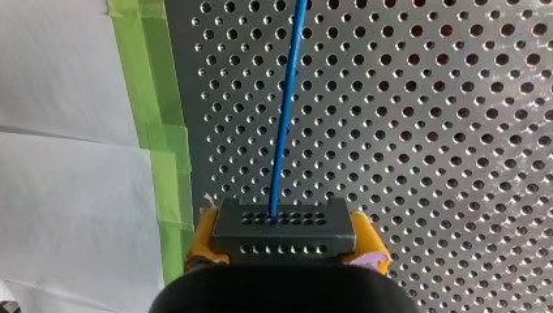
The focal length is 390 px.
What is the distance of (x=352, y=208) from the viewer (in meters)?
0.359

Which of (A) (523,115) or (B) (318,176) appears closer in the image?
(A) (523,115)

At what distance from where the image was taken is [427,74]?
0.985 feet

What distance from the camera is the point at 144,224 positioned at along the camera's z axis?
0.426 m

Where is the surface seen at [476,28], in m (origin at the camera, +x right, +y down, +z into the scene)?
(0.140, -0.098, 0.278)

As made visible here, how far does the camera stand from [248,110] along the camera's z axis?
0.340 m

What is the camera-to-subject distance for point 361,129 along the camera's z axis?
325 mm

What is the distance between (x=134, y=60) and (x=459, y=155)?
0.934 ft

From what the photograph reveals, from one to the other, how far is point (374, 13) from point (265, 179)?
168 millimetres

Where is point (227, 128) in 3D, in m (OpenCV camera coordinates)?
(-0.045, -0.035, 0.351)

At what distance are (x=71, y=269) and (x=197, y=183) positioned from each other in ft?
0.807

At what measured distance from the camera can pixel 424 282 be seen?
1.228ft

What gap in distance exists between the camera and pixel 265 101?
33.3cm

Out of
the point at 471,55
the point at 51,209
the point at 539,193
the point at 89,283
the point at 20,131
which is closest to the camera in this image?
the point at 471,55

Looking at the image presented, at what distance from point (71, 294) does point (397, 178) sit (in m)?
0.451

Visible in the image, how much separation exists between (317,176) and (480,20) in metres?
0.172

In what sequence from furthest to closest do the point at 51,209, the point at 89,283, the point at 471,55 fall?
the point at 89,283, the point at 51,209, the point at 471,55

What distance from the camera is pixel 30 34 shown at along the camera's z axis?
0.359 m

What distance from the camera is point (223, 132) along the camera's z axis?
354mm

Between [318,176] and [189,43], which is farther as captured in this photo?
[318,176]

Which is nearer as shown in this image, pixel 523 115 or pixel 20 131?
pixel 523 115

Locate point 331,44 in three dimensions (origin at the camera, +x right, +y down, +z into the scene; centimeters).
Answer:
(4.1, -9.4, 30.2)

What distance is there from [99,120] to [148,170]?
0.213 feet
